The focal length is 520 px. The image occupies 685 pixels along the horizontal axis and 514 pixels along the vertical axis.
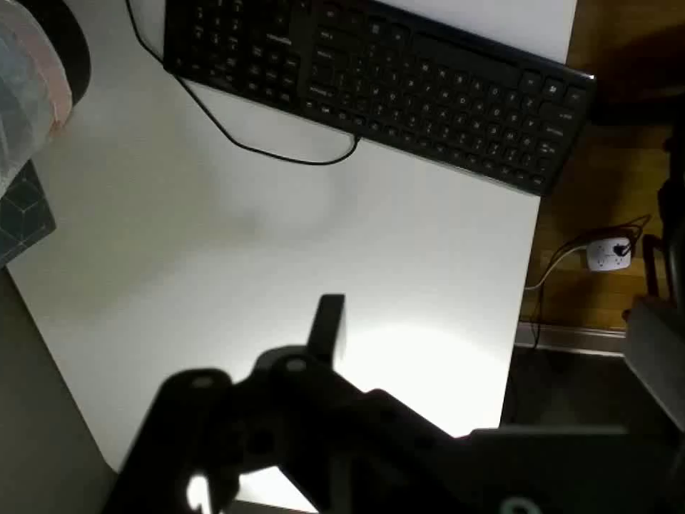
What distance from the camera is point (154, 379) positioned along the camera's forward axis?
949 mm

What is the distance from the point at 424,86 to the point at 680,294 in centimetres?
46.0

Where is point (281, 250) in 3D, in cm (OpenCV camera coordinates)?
(-8.2, -0.9, 72.0)

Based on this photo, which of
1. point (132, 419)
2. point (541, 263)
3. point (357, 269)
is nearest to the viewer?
point (357, 269)

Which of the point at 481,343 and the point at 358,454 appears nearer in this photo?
the point at 358,454

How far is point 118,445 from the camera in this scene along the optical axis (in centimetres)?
110.1

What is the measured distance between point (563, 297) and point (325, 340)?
1.488m

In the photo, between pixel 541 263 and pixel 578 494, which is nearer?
pixel 578 494

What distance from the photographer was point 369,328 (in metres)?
0.762

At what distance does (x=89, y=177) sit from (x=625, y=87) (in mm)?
1135

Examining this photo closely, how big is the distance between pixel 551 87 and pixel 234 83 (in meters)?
0.340

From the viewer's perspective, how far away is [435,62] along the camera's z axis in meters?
0.528

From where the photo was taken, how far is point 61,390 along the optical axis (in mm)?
983

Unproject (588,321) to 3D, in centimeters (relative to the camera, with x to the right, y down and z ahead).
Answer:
(72.6, 19.1, 149.3)

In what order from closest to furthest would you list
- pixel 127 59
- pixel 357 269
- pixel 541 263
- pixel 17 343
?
pixel 127 59, pixel 357 269, pixel 17 343, pixel 541 263

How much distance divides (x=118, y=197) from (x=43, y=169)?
0.106 metres

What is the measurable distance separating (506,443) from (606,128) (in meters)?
1.304

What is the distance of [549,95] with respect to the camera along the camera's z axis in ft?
1.696

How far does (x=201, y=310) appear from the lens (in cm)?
82.3

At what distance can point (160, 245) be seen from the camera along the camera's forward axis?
0.768m

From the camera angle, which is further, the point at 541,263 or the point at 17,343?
the point at 541,263

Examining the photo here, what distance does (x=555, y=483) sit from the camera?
0.080 m

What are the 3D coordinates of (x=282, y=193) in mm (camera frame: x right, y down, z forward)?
(-74, -80, 670)
